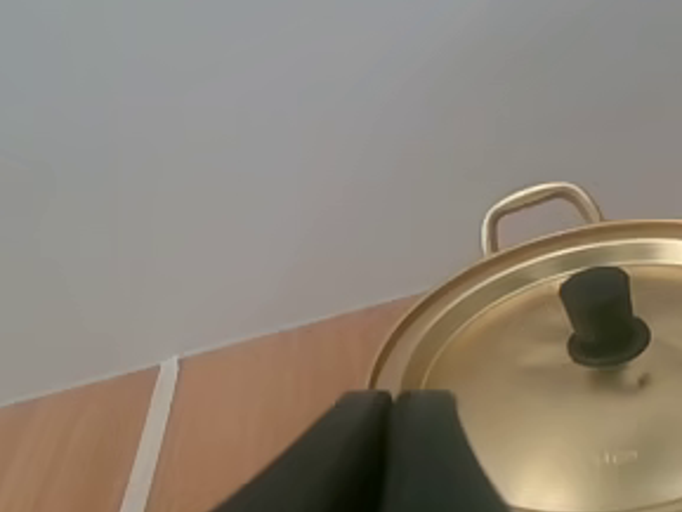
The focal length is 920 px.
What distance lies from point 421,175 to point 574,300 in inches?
8.43

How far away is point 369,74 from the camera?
468mm

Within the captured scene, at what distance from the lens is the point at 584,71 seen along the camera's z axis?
0.466 metres

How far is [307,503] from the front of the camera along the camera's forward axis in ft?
0.295

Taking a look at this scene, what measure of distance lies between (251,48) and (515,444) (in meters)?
0.260

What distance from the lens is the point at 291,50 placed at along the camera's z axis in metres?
0.462

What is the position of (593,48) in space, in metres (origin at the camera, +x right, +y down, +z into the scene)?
(0.131, -0.108, 0.460)

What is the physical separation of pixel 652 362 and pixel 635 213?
0.771ft

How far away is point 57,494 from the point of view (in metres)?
0.468

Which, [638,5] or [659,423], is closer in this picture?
[659,423]

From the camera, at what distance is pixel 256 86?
471 millimetres

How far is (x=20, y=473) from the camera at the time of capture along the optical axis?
1.627ft

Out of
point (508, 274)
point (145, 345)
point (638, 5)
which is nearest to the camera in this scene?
point (508, 274)

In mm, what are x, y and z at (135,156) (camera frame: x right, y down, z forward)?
(-102, -51, 491)

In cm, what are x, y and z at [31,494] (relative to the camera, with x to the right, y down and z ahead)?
(-14.5, 11.4, 47.5)

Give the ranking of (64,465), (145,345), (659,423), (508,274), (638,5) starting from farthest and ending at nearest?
(145,345)
(64,465)
(638,5)
(508,274)
(659,423)

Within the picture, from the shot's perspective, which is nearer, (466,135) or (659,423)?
(659,423)

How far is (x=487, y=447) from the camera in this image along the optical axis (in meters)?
0.286

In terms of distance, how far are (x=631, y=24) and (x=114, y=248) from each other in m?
0.297

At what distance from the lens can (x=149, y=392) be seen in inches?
20.64

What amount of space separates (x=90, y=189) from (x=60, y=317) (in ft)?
0.263

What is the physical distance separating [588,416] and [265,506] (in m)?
0.207

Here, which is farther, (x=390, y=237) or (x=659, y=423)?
(x=390, y=237)
